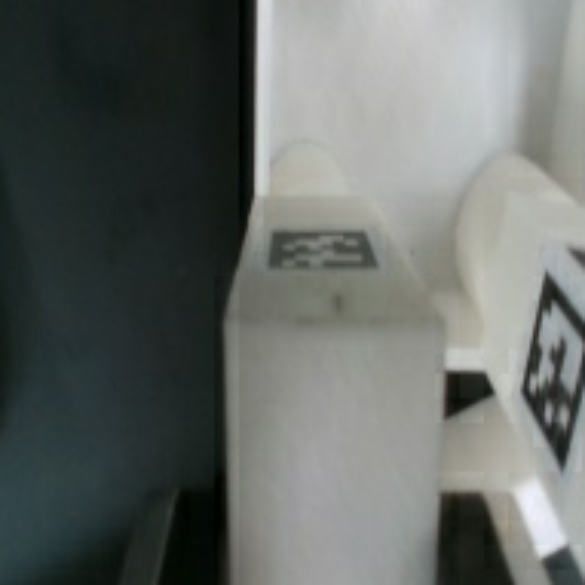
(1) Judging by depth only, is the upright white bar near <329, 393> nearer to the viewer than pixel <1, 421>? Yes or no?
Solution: Yes
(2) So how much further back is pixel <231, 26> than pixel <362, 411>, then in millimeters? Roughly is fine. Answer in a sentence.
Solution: Pixel <231, 26> sits deeper in the scene than pixel <362, 411>, by 82 mm.
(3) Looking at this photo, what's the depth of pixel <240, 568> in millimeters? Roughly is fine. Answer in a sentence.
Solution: Pixel <240, 568> sits 70 mm from the camera.
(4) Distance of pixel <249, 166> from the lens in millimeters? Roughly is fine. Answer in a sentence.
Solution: Pixel <249, 166> sits 159 mm from the camera.
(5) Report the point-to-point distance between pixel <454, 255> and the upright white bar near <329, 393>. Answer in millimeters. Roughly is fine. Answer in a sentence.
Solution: The straight-line distance between pixel <454, 255> and the upright white bar near <329, 393> is 116 mm.
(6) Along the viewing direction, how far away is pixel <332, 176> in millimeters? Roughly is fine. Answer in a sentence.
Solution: From the viewpoint of this photo, pixel <332, 176> is 155 mm away.
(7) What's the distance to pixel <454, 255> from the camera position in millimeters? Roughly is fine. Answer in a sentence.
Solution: The distance between the lens and pixel <454, 255> is 169 mm.
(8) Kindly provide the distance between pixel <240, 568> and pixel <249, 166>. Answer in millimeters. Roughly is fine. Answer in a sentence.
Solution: The distance from pixel <240, 568> to pixel <249, 166> is 101 mm.
